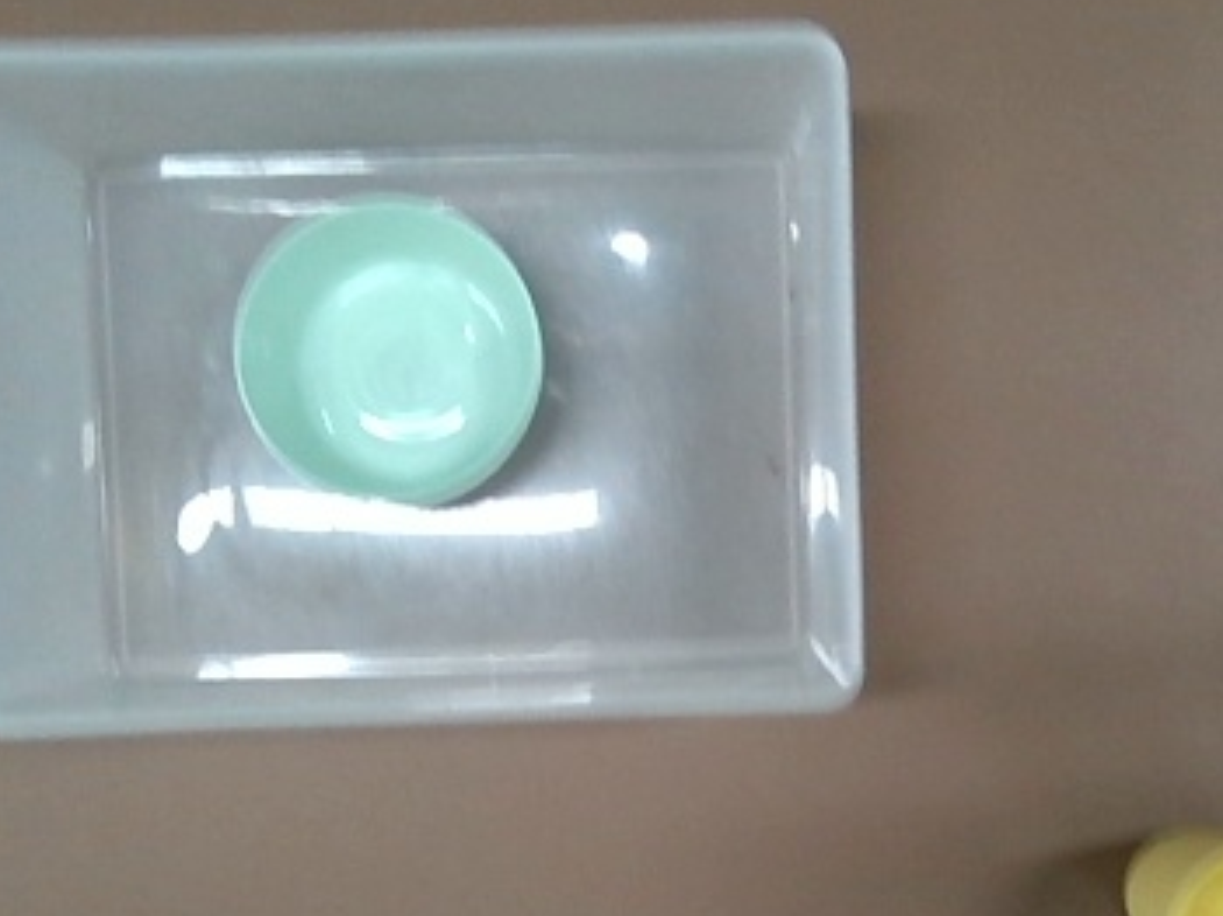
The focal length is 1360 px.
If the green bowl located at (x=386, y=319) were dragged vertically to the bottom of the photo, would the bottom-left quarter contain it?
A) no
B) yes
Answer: B
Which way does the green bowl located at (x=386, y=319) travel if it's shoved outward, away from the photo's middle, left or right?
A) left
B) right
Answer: A
